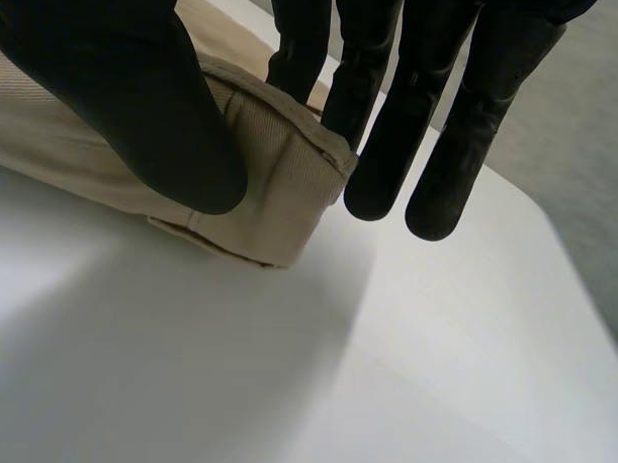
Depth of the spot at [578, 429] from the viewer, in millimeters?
249 millimeters
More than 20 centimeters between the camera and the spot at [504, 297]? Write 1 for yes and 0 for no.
1
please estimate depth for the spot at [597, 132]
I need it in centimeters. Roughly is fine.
59 centimeters
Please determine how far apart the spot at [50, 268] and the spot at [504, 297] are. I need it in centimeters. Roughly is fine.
31 centimeters
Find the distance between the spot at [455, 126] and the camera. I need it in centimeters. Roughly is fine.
11 centimeters
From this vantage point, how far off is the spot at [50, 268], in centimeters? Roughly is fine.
13 centimeters
